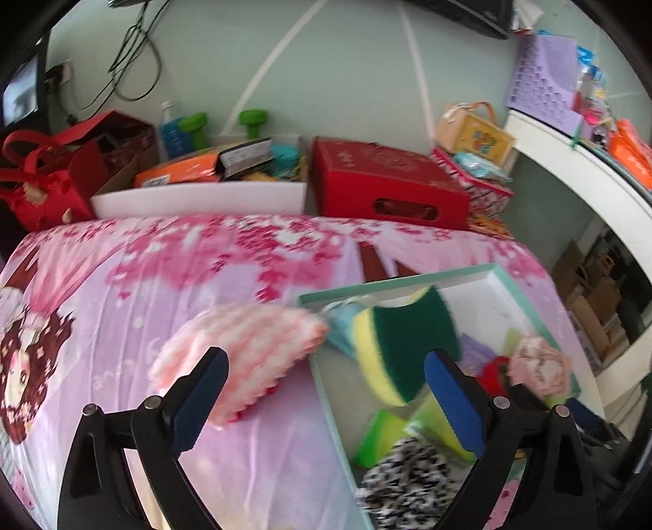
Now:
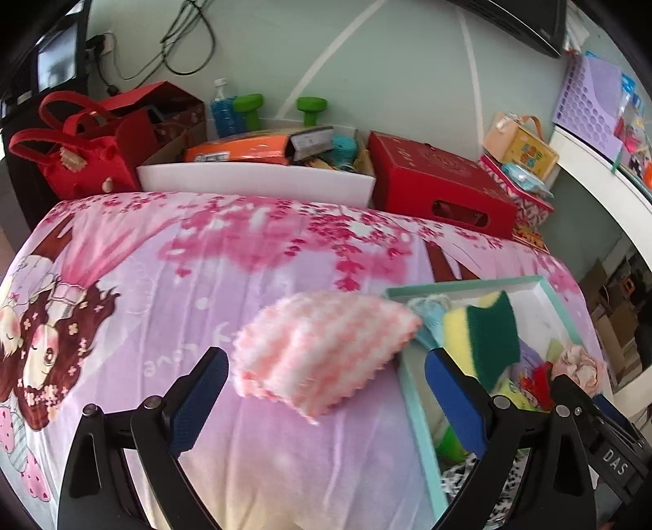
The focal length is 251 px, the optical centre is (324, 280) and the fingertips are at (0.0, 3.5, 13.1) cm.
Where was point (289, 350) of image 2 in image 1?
[188, 360]
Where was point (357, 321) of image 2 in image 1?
[254, 330]
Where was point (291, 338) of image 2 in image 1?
[191, 348]
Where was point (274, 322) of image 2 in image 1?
[181, 335]
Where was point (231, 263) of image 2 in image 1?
[163, 283]
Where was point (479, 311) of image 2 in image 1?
[389, 311]
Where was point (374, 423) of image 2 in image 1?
[287, 430]
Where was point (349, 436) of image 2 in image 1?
[263, 442]
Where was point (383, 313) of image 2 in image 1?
[285, 320]
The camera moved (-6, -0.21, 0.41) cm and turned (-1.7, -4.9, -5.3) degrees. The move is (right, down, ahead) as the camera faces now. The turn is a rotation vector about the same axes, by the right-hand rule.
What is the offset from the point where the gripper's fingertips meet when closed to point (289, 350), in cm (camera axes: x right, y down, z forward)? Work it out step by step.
In image 1: (188, 360)
Lens distortion: too large to triangulate
Depth ≈ 14.0 cm
Right of the camera = (x - centre x) * depth / focal length = (289 - 324) * 14.0 / 251 = -2.0 cm
Down from the camera = (y - centre y) * depth / focal length = (350 - 280) * 14.0 / 251 = 3.9 cm
Offset = (right, down, depth) - fingertips = (-2.0, 3.9, 14.0) - (0.0, 3.5, 13.1) = (-2.0, 0.4, 0.9) cm
Between the fingers? maybe
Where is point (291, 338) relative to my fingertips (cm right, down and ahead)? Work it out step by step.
In image 1: (191, 348)
Lens distortion: too large to triangulate
Depth ≈ 14.8 cm
Right of the camera = (x - centre x) * depth / focal length = (291 - 324) * 14.8 / 251 = -1.9 cm
Down from the camera = (y - centre y) * depth / focal length = (338 - 280) * 14.8 / 251 = 3.4 cm
Offset = (right, down, depth) - fingertips = (-1.9, 3.4, 14.8) - (0.0, 3.5, 13.1) = (-1.9, -0.1, 1.7) cm
Between the fingers? no
